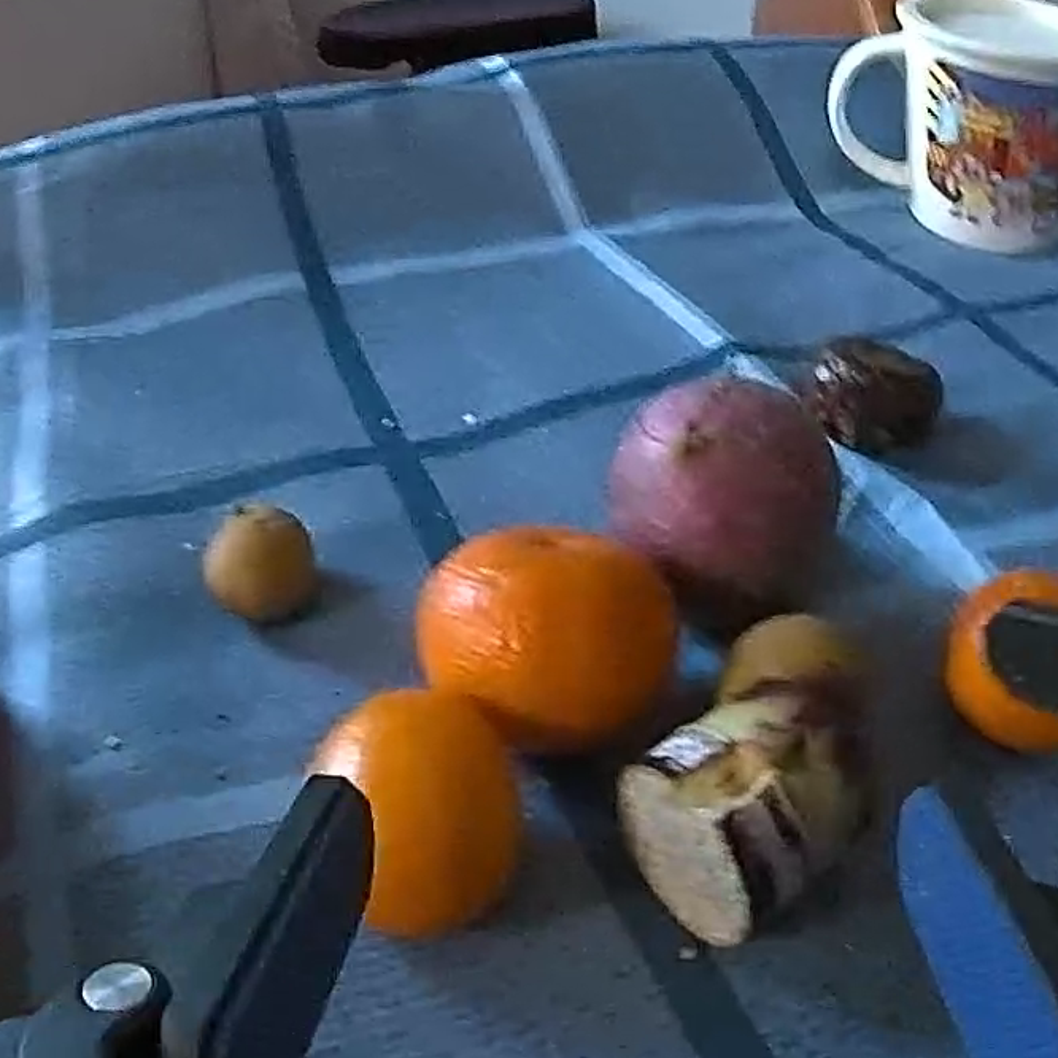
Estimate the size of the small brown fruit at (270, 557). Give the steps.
Actual size ≈ 2.6 cm
Opposite edges: (231, 616), (297, 518)
Size in the image = √((297 - 231)² + (616 - 518)²) = 118 px
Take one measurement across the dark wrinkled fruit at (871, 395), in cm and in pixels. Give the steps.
Actual size ≈ 3.9 cm
Opposite edges: (811, 362), (933, 430)
Size in the image = √((933 - 811)² + (430 - 362)²) = 140 px
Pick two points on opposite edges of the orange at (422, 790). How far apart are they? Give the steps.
Actual size ≈ 3.9 cm
Opposite edges: (386, 691), (470, 924)
Size in the image = √((470 - 386)² + (924 - 691)²) = 248 px
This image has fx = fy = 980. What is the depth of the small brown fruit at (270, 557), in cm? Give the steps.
Distance from the camera = focal length × actual size / size in the image = 980 × 2.6 / 118 = 21.6 cm
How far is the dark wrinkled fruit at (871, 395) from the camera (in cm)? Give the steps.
Distance from the camera = focal length × actual size / size in the image = 980 × 3.9 / 140 = 27.3 cm
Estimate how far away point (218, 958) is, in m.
0.077
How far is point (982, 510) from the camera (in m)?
0.238
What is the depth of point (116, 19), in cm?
163.3
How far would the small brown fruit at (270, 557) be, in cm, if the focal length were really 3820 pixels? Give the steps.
Distance from the camera = focal length × actual size / size in the image = 3820 × 2.6 / 118 = 84.2 cm
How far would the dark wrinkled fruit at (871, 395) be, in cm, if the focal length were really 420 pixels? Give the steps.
Distance from the camera = focal length × actual size / size in the image = 420 × 3.9 / 140 = 11.7 cm
